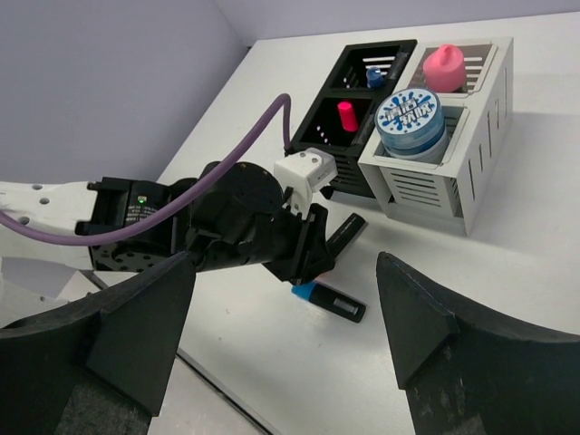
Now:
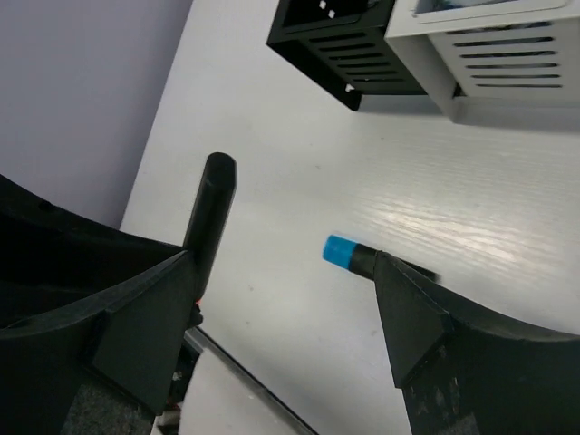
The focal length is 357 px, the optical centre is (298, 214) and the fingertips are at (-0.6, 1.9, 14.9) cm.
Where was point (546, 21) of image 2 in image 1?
[430, 173]
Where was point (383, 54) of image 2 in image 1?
[353, 170]
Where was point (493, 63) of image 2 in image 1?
[409, 187]
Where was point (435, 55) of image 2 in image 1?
[381, 177]
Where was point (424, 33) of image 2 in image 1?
[377, 165]
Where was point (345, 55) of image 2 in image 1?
[331, 165]
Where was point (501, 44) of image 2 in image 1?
[412, 179]
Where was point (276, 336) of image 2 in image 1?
[243, 348]
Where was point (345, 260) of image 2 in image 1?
[307, 294]
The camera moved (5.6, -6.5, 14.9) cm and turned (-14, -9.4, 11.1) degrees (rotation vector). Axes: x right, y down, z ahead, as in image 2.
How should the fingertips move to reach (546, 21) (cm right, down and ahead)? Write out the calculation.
Match in image 1: (430, 173)
Lens distortion: small
Without the rotation = (430, 173) rotated by (14, 9.4, -11.1) degrees = (493, 37)
Parallax in x = 493 - 546 = -53 px
Pixels from centre = 493 - 298 = 195 px
Depth = (focal length * move right - pixels from centre * move ahead) / parallax = (357 * 5.6 - 195 * 14.9) / (-53) = (1999.2 - 2905.5) / (-53) = -906.3 / (-53) = 17.1 cm
Right of the camera: about 12.1 cm
Down from the camera: about -9.4 cm
Offset = (right, down, depth) - fingertips = (12.1, -9.4, 17.1) - (-0.6, 1.9, 14.9) = (12.7, -11.3, 2.2) cm
Between the fingers? no
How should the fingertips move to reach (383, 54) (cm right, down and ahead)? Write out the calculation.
Match in image 1: (353, 170)
Lens distortion: small
Without the rotation = (353, 170) rotated by (14, 9.4, -11.1) degrees = (401, 56)
Parallax in x = 401 - 383 = 18 px
Pixels from centre = 401 - 298 = 103 px
Depth = (focal length * move right - pixels from centre * move ahead) / parallax = (357 * 5.6 - 103 * 14.9) / 18 = (1999.2 - 1534.7) / 18 = 464.5 / 18 = 25.8 cm
Right of the camera = (x - centre x) * depth / focal length = (383 - 298) * 25.8 / 357 = 6.1 cm
Down from the camera = (y - centre y) * depth / focal length = (54 - 214) * 25.8 / 357 = -11.6 cm
Offset = (right, down, depth) - fingertips = (6.1, -11.6, 25.8) - (-0.6, 1.9, 14.9) = (6.7, -13.5, 10.9) cm
Between the fingers? no
